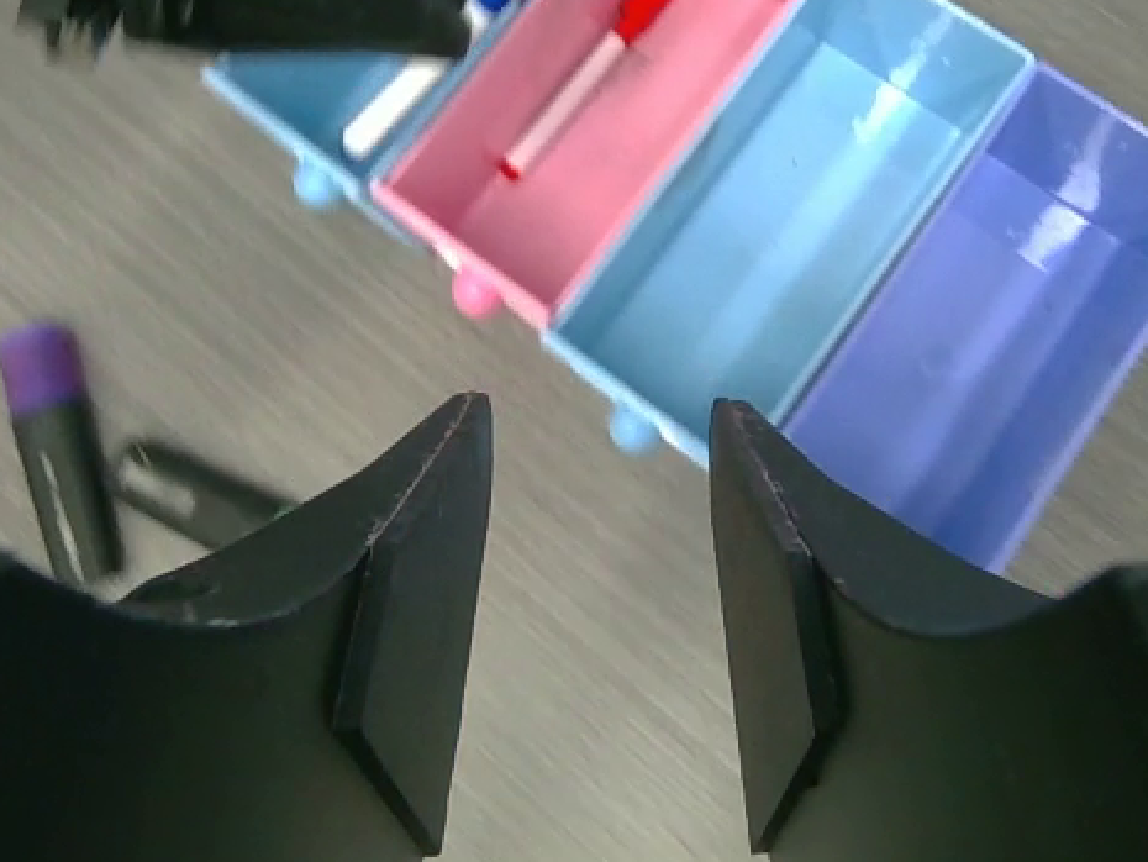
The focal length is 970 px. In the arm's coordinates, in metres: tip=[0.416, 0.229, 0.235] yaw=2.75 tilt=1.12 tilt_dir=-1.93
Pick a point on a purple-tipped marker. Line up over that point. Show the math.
Purple-tipped marker: at (43, 359)
Spot straight below the gripper: (644, 491)
Gap right in the image ≈ -0.236 m
Gap up in the image ≈ 0.048 m
Image right, in the arm's axes = (cos(yaw), sin(yaw)) = (cos(2.75), sin(2.75)) = (-0.924, 0.382)
Image up, in the arm's axes = (-sin(yaw), cos(yaw)) = (-0.382, -0.924)
Move = gap right × image right + gap up × image up = -0.236 × (-0.924, 0.382) + 0.048 × (-0.382, -0.924) = (0.200, -0.135) m
Goal = tip + move = (0.416, 0.229) + (0.200, -0.135) = (0.616, 0.094) m
Length of the move = √(0.200² + (-0.135)²) = 0.241 m
Lined up to begin with (within 0.02 m)? 0.241 ≥ 0.02, so no
